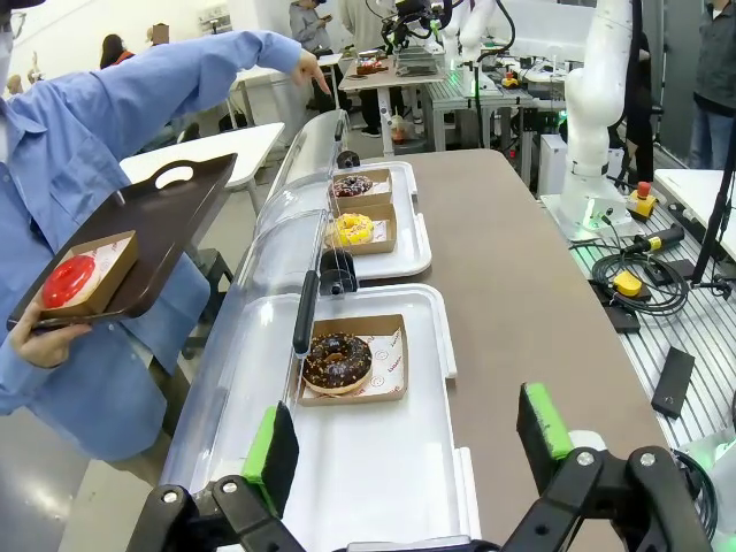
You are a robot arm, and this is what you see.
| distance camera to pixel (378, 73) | 7.5 feet. |
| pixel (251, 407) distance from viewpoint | 1.6 feet. |
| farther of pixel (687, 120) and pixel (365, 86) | Pixel (687, 120). |
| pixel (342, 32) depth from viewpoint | 12.0 feet. |
